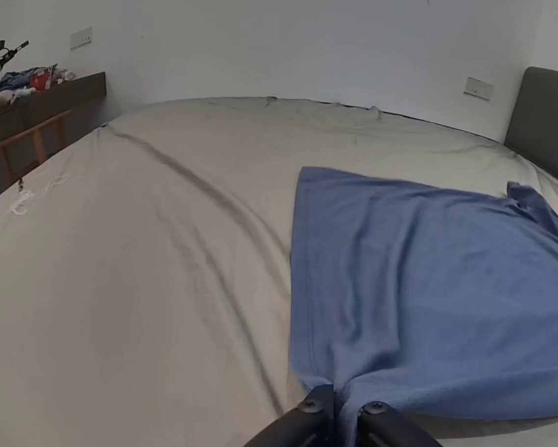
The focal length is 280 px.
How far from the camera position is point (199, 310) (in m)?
0.252

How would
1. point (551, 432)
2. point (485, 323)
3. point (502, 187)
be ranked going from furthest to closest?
point (502, 187)
point (485, 323)
point (551, 432)

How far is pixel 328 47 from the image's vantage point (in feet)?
3.771

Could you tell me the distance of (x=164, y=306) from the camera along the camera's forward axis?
0.839ft

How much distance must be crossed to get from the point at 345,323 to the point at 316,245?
0.393ft

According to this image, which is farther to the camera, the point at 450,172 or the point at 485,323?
the point at 450,172

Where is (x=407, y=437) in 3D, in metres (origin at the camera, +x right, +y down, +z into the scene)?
(0.033, 0.060, 0.056)

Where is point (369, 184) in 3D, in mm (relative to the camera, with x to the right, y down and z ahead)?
(158, -72, 477)

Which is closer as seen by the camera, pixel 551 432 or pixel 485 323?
pixel 551 432

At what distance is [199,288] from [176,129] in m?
0.686

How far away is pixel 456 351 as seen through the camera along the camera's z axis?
0.609 ft

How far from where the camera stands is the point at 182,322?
24.0 cm

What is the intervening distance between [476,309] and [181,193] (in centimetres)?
44.4

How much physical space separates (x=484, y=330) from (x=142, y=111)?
4.621 feet

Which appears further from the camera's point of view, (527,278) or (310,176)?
(310,176)

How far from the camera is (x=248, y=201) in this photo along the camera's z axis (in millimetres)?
423

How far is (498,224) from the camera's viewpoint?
0.378 metres

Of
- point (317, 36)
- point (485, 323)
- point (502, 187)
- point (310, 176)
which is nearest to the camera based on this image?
point (485, 323)

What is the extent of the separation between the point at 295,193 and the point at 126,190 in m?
0.305

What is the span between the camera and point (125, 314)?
0.247 metres

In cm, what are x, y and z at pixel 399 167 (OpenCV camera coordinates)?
(26.2, -13.3, 58.1)

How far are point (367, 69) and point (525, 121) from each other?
857mm

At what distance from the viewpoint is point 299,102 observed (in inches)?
47.81
